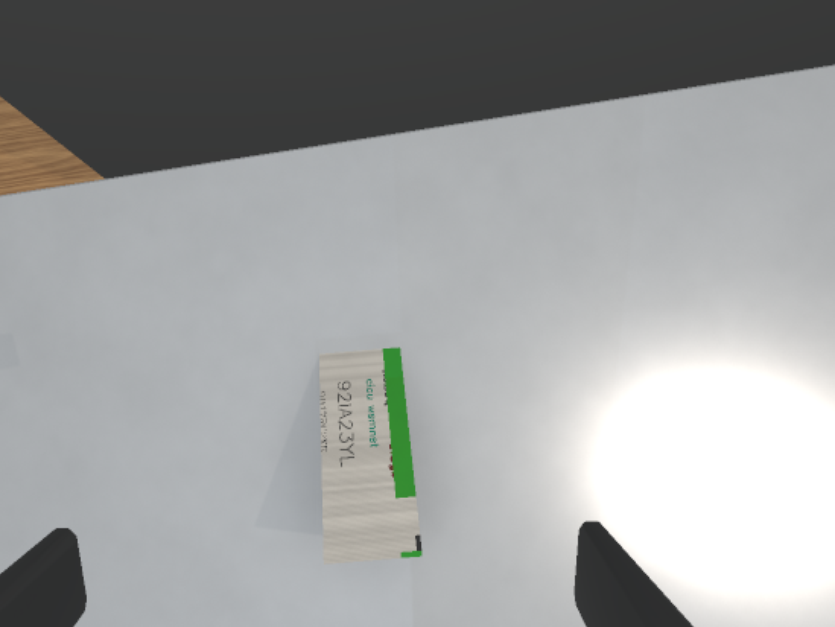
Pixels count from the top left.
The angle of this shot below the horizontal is 81°.
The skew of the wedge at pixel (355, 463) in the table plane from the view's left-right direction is 85°.
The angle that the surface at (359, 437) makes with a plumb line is 62°.
